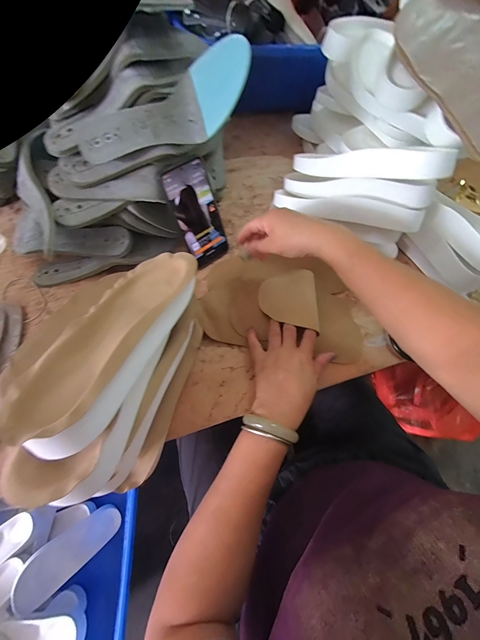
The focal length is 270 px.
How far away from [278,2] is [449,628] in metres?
0.866

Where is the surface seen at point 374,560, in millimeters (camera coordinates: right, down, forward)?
(95, 170, 188)

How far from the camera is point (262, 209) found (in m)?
0.556

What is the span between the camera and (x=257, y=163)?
61.8cm

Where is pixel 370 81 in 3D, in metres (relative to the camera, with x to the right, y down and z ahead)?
(0.206, -0.376, 0.418)

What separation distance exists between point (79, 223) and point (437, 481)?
0.704 metres

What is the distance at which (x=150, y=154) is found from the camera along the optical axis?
0.376 meters

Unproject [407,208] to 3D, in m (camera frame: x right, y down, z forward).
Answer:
(0.248, -0.165, 0.395)

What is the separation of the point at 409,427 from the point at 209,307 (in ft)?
3.018

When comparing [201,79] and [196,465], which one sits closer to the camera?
[201,79]

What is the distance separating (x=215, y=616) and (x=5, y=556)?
2.371 feet

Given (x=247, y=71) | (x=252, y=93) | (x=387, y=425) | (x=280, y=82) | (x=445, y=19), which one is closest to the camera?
(x=247, y=71)

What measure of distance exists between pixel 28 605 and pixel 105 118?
96.2cm

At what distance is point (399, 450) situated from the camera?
47.3 cm

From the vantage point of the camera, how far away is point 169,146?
0.370 m

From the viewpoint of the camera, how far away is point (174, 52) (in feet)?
1.181

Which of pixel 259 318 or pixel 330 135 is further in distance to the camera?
pixel 330 135

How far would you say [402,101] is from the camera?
38.2 cm

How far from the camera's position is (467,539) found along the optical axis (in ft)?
0.582

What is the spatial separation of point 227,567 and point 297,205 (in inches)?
18.93

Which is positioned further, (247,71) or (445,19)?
(445,19)

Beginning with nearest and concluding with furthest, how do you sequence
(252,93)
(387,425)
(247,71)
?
(247,71), (387,425), (252,93)

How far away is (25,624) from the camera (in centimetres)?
54.9
